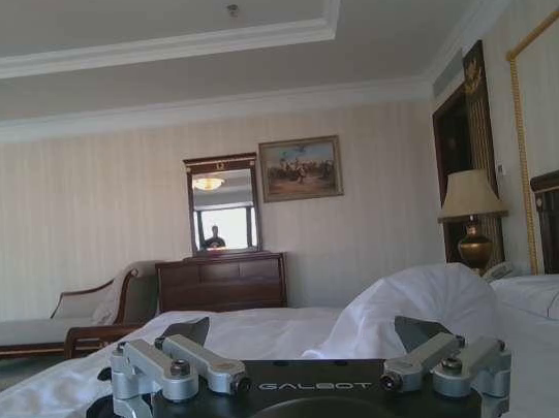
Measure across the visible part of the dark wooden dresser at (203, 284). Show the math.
True size ≈ 112.7 cm
Edges: (159, 288), (284, 278)
Apparent size = √((284 - 159)² + (288 - 278)²) = 125 px
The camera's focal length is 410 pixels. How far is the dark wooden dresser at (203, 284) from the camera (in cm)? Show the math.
Distance from the camera = focal length × true size / apparent size = 410 × 112.7 / 125 = 369.7 cm
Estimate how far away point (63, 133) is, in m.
4.22
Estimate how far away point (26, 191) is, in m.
4.22
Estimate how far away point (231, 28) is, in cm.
305.4
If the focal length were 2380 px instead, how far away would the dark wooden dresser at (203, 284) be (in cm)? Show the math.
Distance from the camera = focal length × true size / apparent size = 2380 × 112.7 / 125 = 2145.8 cm
